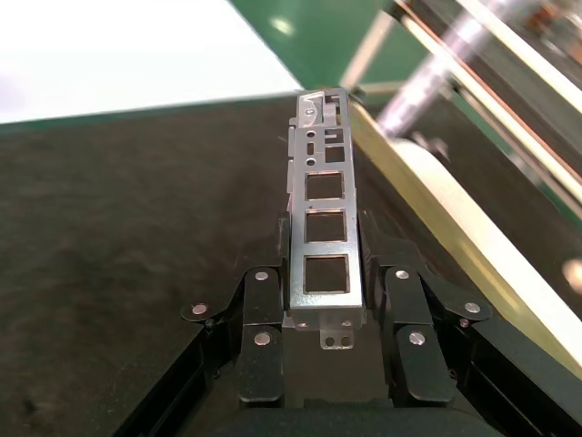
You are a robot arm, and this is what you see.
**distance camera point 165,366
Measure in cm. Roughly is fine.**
Its depth is about 9 centimetres.

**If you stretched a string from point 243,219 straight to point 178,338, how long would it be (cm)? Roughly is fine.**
Straight line: 23 centimetres.

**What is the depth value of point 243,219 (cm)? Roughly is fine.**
Roughly 32 centimetres.

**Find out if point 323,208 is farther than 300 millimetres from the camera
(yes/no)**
No.

